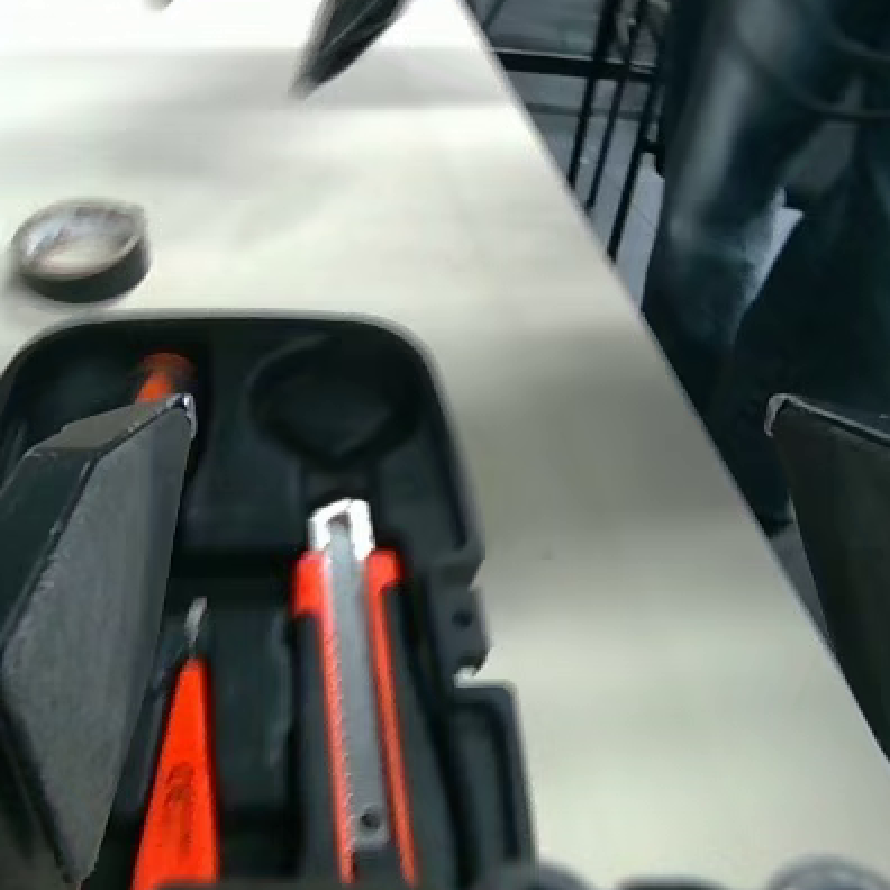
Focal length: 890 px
Can you estimate how wide the dark tape roll seen at [82, 250] actually is in mm? Answer: 53
farther from camera: the dark tape roll seen at [82, 250] or the orange-and-black screwdriver seen at [180, 823]? Answer: dark tape roll
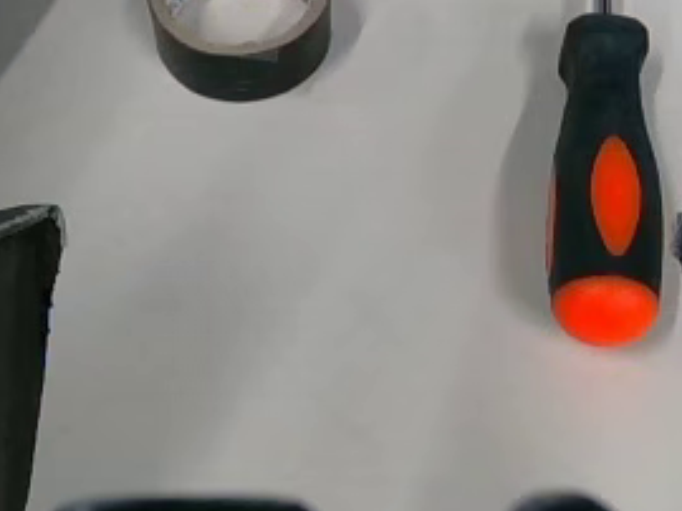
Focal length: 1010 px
Can you estimate how wide the screwdriver handle seen at [607, 226] actually is in mm? Answer: 22
